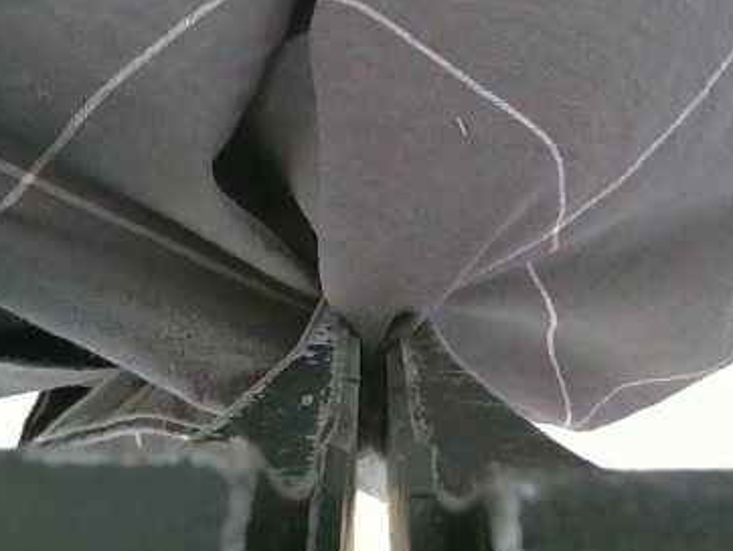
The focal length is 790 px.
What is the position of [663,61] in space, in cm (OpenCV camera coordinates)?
(5.7, -4.1, 14.6)

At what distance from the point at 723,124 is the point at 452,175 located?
0.241 feet

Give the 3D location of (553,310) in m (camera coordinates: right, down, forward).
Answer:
(0.036, 0.007, 0.153)

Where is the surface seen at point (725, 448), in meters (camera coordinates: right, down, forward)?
(0.185, 0.088, 0.408)

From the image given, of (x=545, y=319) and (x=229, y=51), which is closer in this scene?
(x=229, y=51)

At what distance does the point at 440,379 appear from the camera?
98mm

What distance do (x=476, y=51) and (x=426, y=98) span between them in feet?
0.041

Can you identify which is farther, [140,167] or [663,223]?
[663,223]

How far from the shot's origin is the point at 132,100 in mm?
122

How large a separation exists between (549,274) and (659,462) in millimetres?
308

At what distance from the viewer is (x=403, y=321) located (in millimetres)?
121

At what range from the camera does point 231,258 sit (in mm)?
133

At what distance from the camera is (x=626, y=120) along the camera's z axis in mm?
143

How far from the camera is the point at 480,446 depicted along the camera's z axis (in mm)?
78

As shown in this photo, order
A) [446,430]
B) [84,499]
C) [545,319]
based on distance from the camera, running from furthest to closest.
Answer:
[545,319], [446,430], [84,499]

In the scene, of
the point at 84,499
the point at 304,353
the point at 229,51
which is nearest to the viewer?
the point at 84,499

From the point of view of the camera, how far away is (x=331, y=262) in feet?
0.393

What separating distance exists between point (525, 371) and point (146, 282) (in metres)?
0.073

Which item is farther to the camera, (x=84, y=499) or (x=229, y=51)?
(x=229, y=51)

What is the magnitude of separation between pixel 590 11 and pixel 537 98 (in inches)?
0.83

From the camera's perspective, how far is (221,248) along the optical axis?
132 millimetres

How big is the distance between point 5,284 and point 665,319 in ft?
0.436

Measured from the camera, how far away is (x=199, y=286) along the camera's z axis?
0.133 meters
